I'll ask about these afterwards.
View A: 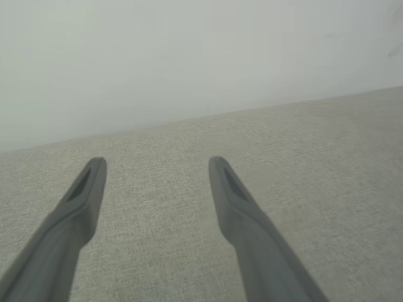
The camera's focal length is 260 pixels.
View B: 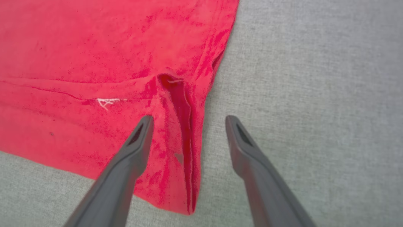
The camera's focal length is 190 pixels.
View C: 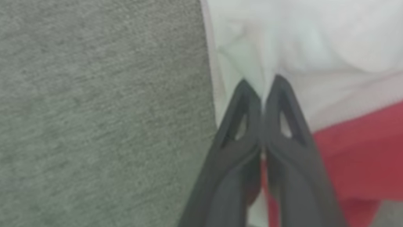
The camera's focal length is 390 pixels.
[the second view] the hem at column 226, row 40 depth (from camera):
15.4 centimetres.
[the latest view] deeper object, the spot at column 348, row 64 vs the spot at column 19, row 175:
The spot at column 19, row 175.
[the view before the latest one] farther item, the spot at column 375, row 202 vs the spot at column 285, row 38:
The spot at column 285, row 38.
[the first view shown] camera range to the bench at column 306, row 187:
23.4 centimetres.
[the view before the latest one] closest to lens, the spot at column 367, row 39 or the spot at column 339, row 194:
The spot at column 339, row 194.
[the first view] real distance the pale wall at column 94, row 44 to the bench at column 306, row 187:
39.1 centimetres.
